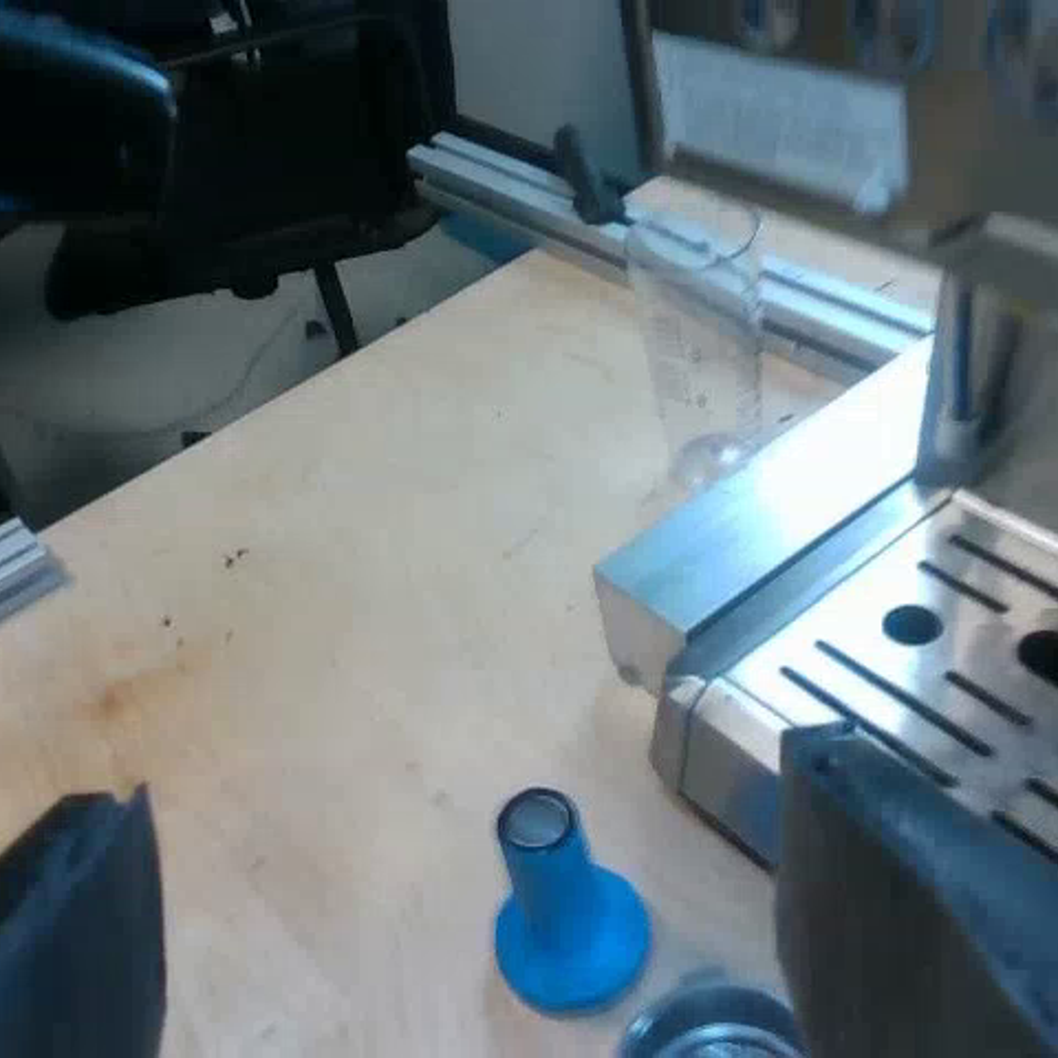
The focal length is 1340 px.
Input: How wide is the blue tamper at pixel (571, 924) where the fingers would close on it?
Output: 4.5 centimeters
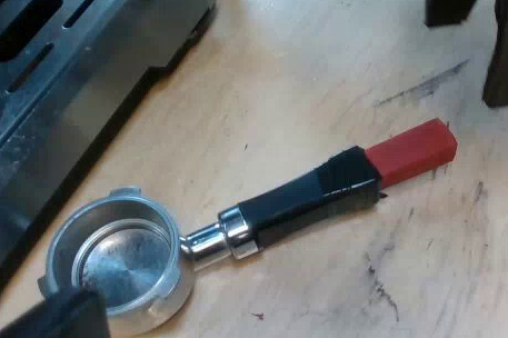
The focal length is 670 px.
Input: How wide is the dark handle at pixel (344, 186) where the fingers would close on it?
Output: 2.4 centimeters
